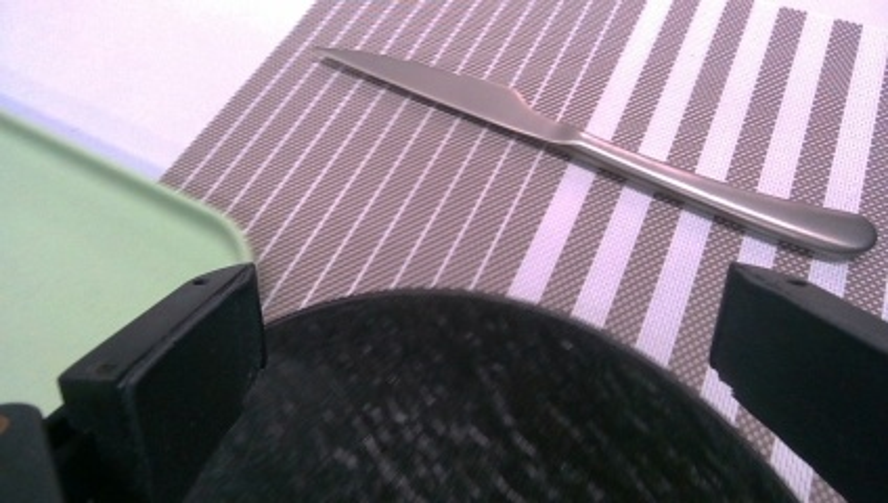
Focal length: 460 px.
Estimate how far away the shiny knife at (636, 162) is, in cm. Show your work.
Actual span ≈ 23.1 cm
Endpoints: (320, 48), (869, 247)
Span in the image = sqrt((869 - 320)^2 + (247 - 48)^2) = 584 px
Depth = focal length * actual span / span in the image = 460 * 23.1 / 584 = 18.2 cm
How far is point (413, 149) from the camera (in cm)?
18.9
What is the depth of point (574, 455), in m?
0.12
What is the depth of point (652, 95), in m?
0.20
